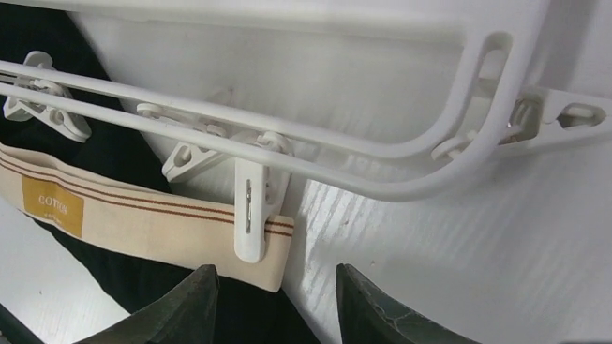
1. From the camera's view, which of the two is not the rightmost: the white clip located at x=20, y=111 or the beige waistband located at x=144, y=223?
the white clip
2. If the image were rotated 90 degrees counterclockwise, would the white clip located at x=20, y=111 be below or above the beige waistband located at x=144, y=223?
below
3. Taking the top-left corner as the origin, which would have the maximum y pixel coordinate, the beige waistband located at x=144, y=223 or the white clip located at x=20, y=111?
the beige waistband
